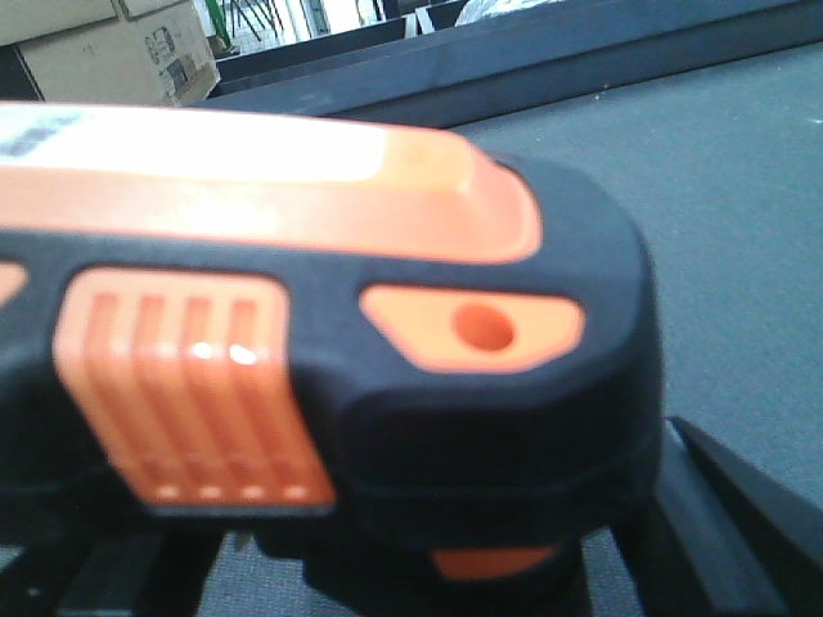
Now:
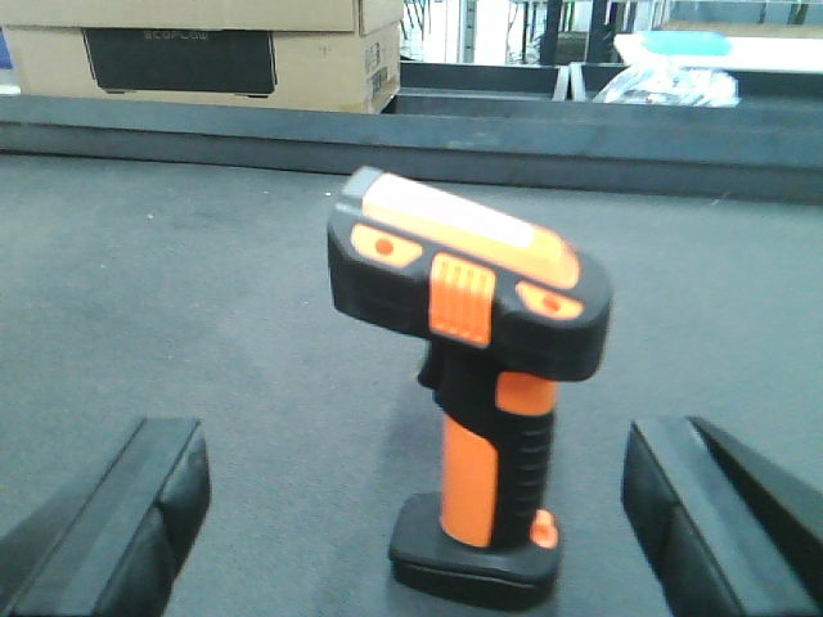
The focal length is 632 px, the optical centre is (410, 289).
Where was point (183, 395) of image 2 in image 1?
out of view
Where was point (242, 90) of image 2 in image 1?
hidden
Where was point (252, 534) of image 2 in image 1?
out of view
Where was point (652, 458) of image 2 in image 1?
on the gripper
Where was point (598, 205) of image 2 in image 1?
[468, 138]
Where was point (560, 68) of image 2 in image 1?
[406, 17]
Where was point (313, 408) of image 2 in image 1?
hidden
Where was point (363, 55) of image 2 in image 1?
[143, 44]
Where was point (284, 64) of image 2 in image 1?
[48, 79]
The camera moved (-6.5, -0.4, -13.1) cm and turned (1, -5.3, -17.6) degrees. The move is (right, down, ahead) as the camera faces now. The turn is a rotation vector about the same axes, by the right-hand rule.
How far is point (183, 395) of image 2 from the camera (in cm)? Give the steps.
Match in image 1: out of view, so can't triangulate
Estimated depth ≈ 42.9 cm
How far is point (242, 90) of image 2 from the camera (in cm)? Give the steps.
Match in image 1: hidden, so can't triangulate
Estimated depth ≈ 82.3 cm
